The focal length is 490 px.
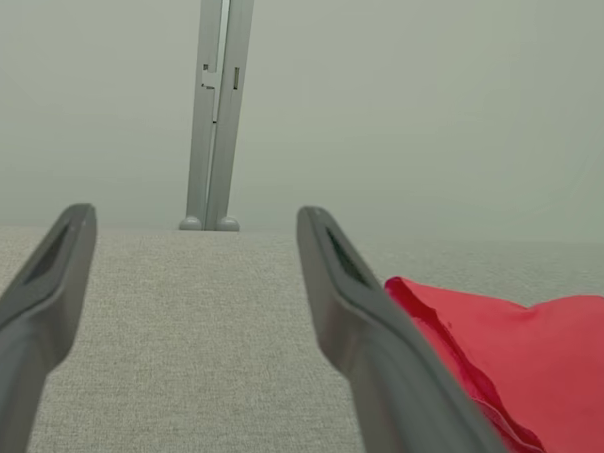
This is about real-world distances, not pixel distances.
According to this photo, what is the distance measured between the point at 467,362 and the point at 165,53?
59.5 cm

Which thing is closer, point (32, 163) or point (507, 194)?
point (32, 163)

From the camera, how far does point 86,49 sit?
0.67m

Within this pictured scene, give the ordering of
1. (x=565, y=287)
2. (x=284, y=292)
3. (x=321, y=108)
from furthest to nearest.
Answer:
(x=321, y=108) → (x=565, y=287) → (x=284, y=292)

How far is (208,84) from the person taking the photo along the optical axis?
752 mm

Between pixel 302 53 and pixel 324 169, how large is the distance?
206 millimetres

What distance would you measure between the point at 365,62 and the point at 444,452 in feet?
2.67

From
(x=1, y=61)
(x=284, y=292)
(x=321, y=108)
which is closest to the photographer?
(x=284, y=292)

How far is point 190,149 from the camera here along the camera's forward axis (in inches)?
31.02

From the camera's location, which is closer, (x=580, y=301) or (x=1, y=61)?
(x=580, y=301)

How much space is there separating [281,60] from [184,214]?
304 millimetres

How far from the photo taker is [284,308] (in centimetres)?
40.0

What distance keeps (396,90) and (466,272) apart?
16.90 inches

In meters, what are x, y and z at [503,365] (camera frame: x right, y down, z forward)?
(0.118, 0.083, 0.333)

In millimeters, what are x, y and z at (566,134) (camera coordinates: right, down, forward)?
(473, -171, 1011)

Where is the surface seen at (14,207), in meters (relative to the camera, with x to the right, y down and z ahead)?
(-0.472, -0.029, 0.732)

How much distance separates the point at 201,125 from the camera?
77.7cm

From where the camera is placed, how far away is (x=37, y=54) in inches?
25.37

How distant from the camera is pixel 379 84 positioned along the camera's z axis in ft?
2.77

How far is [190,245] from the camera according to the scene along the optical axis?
485mm

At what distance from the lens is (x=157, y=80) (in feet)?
2.37

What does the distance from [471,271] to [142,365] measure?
1.149ft

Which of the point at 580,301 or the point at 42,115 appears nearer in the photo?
the point at 580,301
